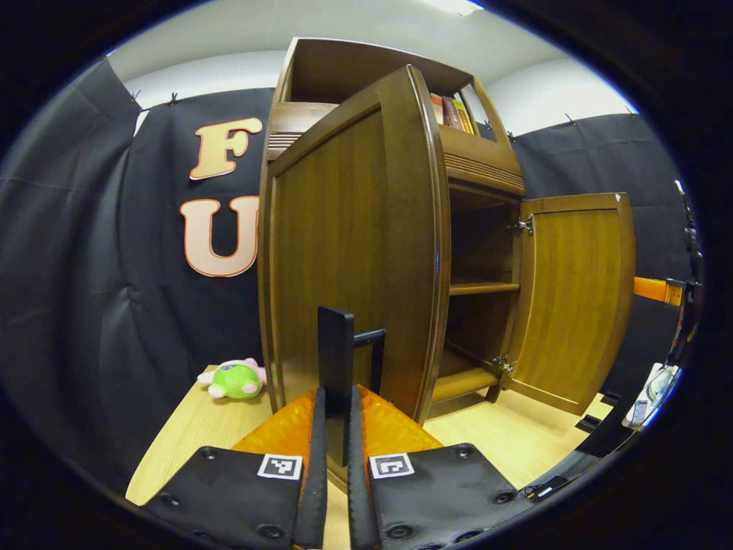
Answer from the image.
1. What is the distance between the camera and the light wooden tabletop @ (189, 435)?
0.313 m
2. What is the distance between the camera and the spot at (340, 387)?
0.113 m
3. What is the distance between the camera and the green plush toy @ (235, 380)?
0.506 m
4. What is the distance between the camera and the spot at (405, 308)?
0.140 m
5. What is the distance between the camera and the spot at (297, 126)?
0.314 m
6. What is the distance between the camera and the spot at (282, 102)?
0.306 m
